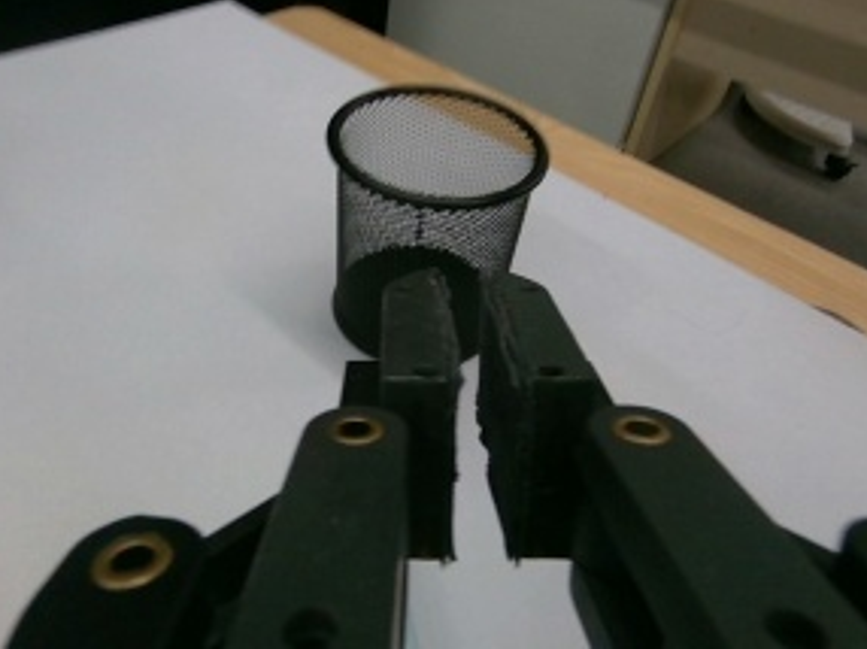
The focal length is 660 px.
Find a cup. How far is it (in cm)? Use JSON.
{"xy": [438, 207], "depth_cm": 24.0}
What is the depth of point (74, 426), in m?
0.266
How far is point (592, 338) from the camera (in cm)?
32.9
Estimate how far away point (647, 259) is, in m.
0.380
